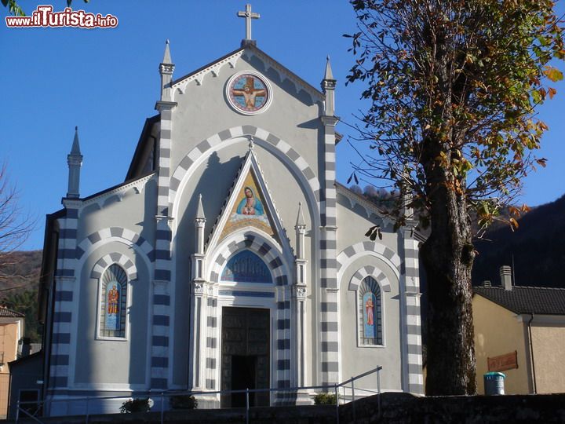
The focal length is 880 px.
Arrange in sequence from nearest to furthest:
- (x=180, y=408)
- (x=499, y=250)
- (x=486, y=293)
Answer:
(x=180, y=408) < (x=486, y=293) < (x=499, y=250)

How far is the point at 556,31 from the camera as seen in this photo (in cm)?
1891

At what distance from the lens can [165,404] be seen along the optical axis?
92.6 feet

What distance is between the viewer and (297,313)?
29938mm

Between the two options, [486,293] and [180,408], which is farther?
[486,293]

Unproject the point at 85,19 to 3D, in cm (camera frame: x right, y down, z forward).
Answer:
(-644, -631, 2886)

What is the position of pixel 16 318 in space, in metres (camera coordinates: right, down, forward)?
(-18.59, 7.42, 61.47)

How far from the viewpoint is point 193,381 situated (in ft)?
92.2

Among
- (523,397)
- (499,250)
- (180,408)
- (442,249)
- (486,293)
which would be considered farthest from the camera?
(499,250)

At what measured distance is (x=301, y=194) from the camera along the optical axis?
31.7m

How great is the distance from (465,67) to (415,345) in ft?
45.8

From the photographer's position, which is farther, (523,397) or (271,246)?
(271,246)

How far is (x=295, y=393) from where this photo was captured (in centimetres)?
2881

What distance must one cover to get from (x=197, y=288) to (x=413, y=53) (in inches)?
486

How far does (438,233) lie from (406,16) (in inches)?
200

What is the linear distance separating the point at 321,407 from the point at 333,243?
1071 cm

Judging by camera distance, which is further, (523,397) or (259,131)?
(259,131)

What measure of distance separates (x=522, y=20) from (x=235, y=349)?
1581 centimetres

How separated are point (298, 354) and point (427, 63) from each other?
13012 mm

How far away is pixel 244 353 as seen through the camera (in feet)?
98.8

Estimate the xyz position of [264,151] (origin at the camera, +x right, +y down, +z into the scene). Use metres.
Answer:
(-0.64, -2.16, 31.75)

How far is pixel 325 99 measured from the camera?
3262 centimetres

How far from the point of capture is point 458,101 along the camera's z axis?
1953 cm
